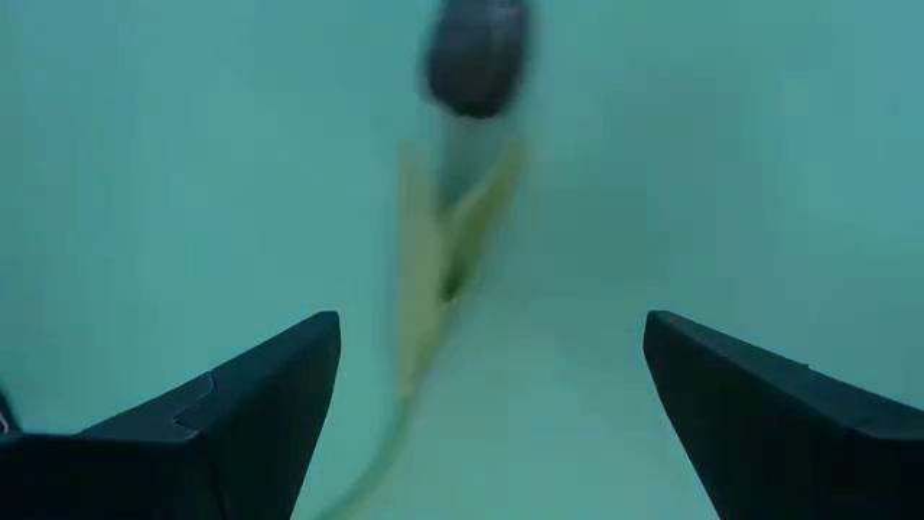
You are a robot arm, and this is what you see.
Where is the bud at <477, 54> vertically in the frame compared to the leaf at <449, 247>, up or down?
up

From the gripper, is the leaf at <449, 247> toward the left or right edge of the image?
left

